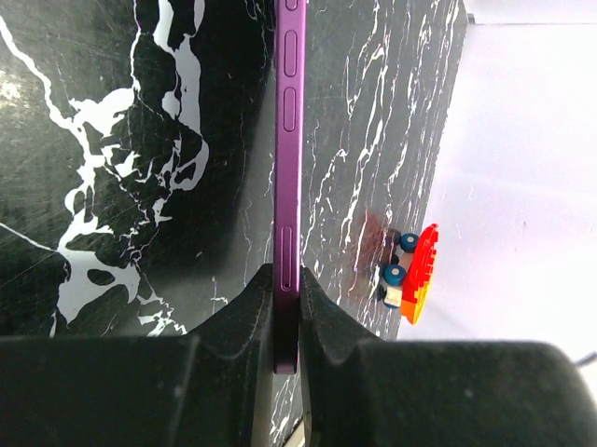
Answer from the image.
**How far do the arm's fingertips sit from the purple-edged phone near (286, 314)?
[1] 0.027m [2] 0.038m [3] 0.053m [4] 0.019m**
2

